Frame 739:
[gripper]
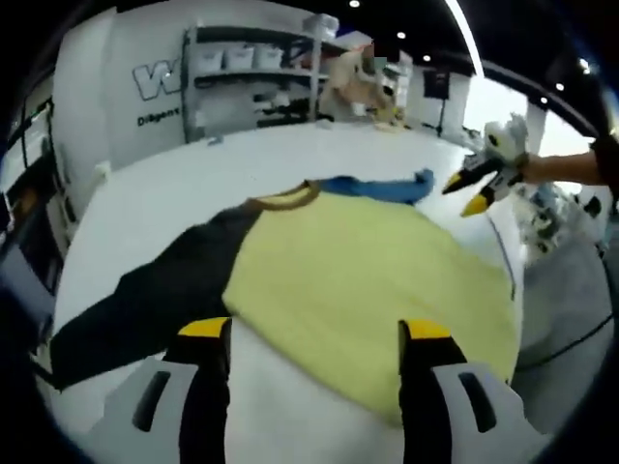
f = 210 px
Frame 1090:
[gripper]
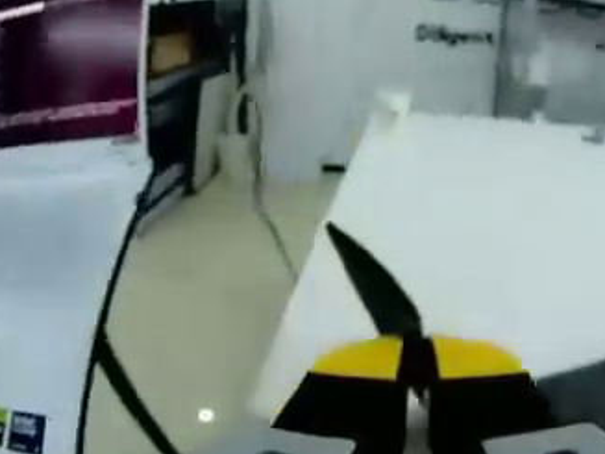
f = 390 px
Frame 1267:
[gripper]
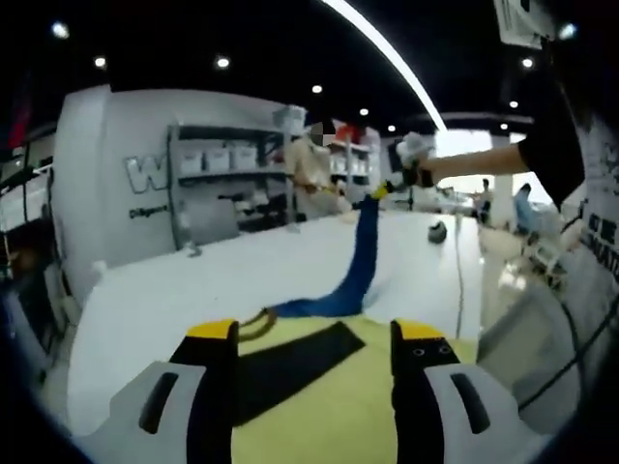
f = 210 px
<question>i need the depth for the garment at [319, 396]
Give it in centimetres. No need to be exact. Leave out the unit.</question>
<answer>20</answer>
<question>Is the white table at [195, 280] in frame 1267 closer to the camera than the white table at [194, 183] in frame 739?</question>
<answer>No.</answer>
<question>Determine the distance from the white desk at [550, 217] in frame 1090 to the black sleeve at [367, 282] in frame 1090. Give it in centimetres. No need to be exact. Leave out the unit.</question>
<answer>42</answer>
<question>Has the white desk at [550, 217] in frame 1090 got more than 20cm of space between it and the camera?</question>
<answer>Yes.</answer>
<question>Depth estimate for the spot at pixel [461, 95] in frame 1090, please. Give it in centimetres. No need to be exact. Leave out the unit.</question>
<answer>241</answer>
